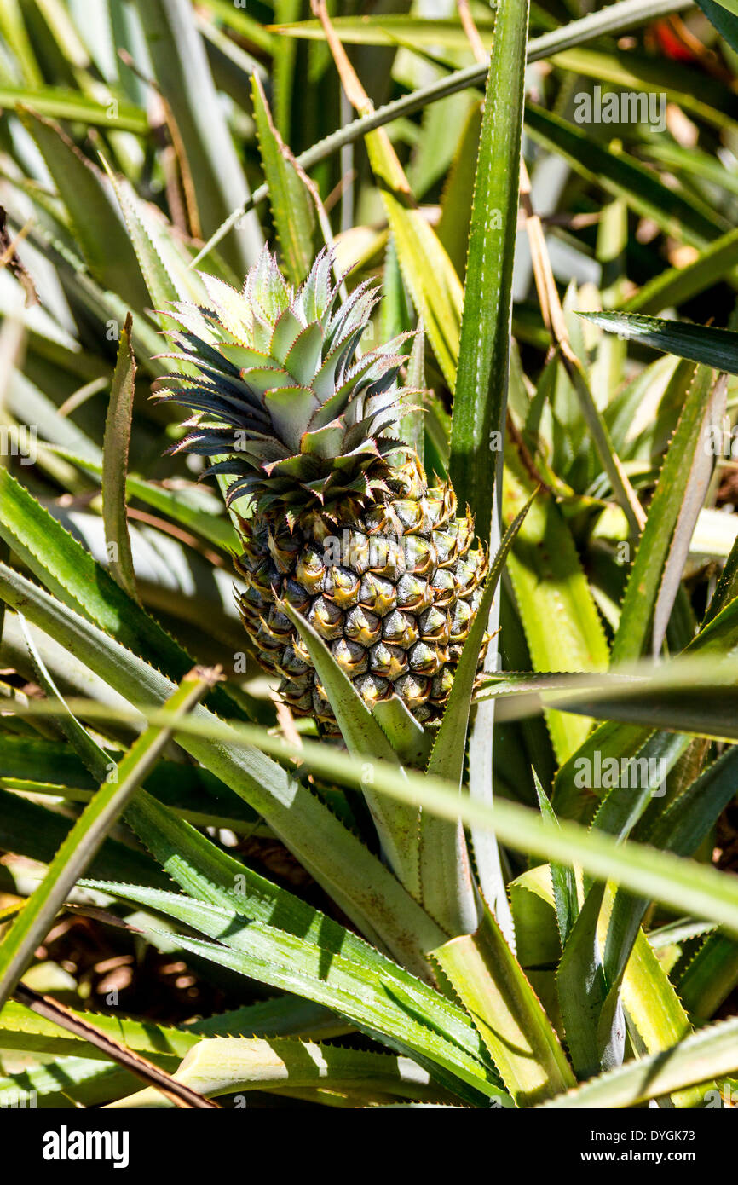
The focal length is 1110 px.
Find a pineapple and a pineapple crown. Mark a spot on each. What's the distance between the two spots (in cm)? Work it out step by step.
Pineapple: at (327, 491), depth ~ 58.9 cm
Pineapple crown: at (287, 390), depth ~ 56.6 cm
Difference in the image plane ~ 5.3 cm
Depth difference = 58.9 - 56.6 = 2.3 cm
Total distance = sqrt(difference in the image plane**2 + depth difference**2) = sqrt(5.3**2 + 2.3**2) = 5.8 cm
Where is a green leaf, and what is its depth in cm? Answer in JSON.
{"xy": [446, 762], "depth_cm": 57.7}
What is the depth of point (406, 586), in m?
0.595
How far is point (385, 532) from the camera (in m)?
0.600
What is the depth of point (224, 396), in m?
0.597
